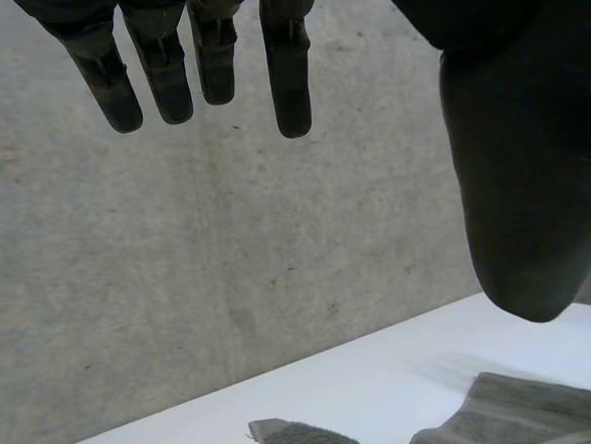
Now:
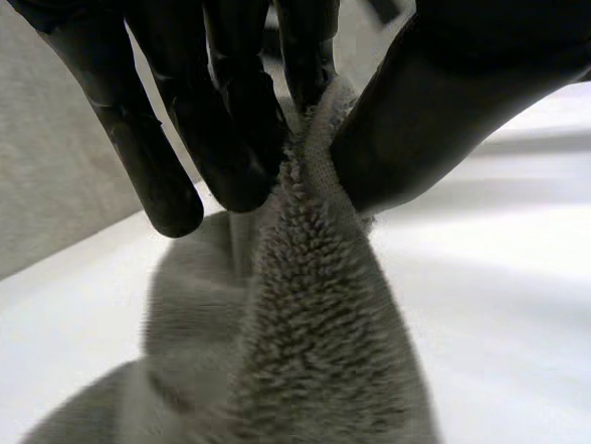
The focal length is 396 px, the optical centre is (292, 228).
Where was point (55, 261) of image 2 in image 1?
[167, 422]
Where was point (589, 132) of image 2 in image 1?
out of view
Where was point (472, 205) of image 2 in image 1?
out of view
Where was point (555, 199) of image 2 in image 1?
out of view
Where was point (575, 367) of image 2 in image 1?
out of view
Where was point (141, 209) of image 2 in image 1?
[264, 370]
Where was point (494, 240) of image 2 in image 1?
out of view
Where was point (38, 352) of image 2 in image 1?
out of view
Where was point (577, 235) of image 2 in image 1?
out of view
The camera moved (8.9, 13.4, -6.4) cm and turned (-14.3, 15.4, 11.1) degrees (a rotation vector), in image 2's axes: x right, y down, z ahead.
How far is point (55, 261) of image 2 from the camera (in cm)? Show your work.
In image 1: (167, 422)
Lens distortion: small
Without the rotation = (167, 422) rotated by (14.3, -15.4, -11.1) degrees = (89, 356)
Shift in y = 356 - 261 = 95 px
Pixels from centre = 356 - 228 = 128 px
Depth = (focal length × move down - pixels from centre × move ahead) / shift = (396 × 13.4 - 128 × (-6.4)) / 95 = (5306.4 - (-819.2)) / 95 = 6125.6 / 95 = 64.5 cm
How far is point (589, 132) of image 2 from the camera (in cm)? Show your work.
In image 1: out of view, so can't triangulate
Depth ≈ 51.1 cm
